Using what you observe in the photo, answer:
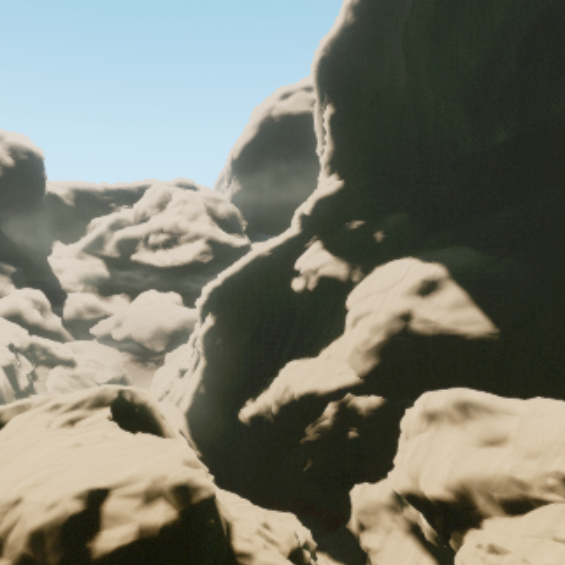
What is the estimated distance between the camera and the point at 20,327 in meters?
60.0

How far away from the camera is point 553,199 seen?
39932mm

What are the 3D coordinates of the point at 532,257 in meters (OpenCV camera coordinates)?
(14.17, -0.97, 37.24)

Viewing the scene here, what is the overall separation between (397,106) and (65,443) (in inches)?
1511

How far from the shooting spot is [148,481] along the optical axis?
11561 mm

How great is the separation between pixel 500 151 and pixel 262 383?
22793 mm

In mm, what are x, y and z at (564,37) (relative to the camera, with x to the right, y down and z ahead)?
(16196, -13997, 41038)

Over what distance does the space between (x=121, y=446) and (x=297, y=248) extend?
3387cm

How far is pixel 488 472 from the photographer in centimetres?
2230

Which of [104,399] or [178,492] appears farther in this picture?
[104,399]

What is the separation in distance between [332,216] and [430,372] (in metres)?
17.0

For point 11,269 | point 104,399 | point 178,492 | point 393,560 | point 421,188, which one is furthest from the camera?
point 11,269

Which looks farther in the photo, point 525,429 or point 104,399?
point 525,429

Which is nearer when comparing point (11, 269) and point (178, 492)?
point (178, 492)

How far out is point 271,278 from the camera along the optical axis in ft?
151

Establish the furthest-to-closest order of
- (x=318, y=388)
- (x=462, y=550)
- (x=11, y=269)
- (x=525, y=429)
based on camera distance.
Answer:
(x=11, y=269), (x=318, y=388), (x=525, y=429), (x=462, y=550)

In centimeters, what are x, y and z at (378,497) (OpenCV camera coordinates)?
(493, 1143, 2947)

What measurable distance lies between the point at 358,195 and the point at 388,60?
9.26 metres

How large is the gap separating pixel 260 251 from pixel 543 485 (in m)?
28.5

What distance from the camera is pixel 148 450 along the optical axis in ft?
43.3

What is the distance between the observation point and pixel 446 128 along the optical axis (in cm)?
4623

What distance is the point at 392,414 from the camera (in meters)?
33.9

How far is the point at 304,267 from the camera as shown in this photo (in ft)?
142
